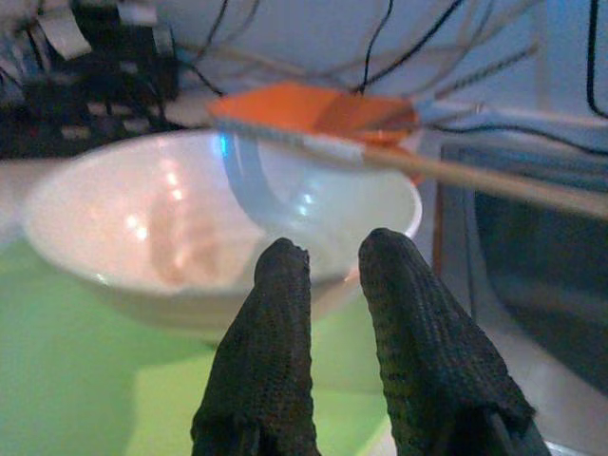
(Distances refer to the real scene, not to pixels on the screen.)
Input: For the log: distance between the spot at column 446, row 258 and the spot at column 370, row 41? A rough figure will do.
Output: It's about 34 centimeters.
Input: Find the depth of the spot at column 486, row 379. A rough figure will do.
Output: Roughly 6 centimeters from the viewpoint.
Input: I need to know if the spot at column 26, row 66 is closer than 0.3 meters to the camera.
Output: no
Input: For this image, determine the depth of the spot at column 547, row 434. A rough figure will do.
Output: 15 centimeters or so.
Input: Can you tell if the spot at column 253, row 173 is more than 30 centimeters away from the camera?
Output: no
